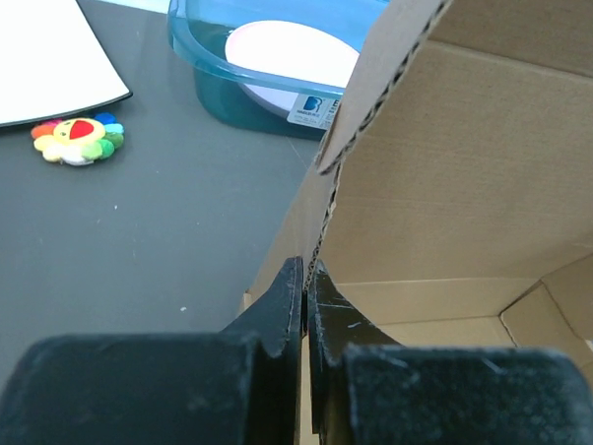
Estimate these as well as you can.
[INFO] the spot at pixel 18,63 camera distance (cm): 35.9
[INFO] the spot at pixel 331,254 camera depth (cm): 22.3
[INFO] less depth (the spot at pixel 221,39 vs the spot at pixel 274,300): spot at pixel 274,300
[INFO] further back: the spot at pixel 280,99 or the spot at pixel 495,35: spot at pixel 280,99
[INFO] camera range to the spot at pixel 500,241 (cm): 24.9
